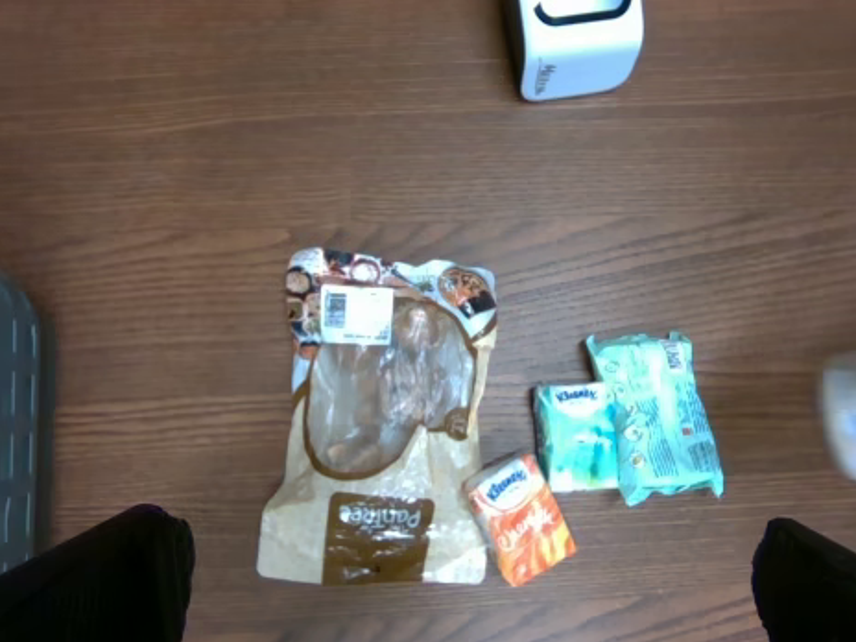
How far does the white barcode scanner sit from the gripper fingertips?
a. 83.2 cm b. 41.2 cm
b
If you want to line up with the barcode label @ (355, 307), is it a left or a right move?
a. right b. left
b
Do we move right or left to line up with the brown snack bag @ (368, 515)?
a. left b. right
a
